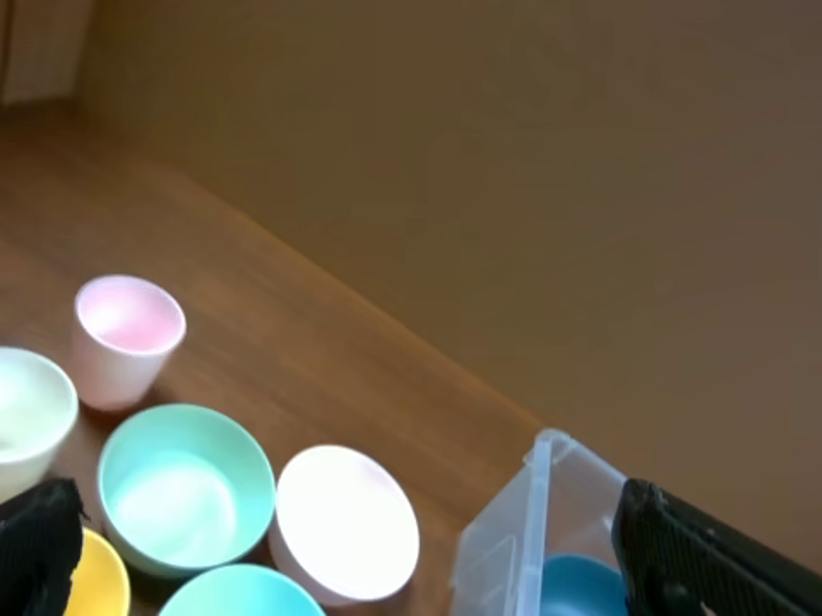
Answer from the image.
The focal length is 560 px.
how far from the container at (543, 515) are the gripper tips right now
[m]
0.33 meters.

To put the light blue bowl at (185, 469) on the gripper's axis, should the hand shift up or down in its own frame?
Down.

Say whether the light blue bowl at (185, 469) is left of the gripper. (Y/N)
Y.

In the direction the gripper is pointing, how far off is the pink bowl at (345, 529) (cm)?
26 centimeters.

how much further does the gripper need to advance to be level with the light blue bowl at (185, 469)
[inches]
10 inches.

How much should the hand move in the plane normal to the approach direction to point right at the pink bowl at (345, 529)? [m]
Left: 0.01 meters and down: 0.29 meters.

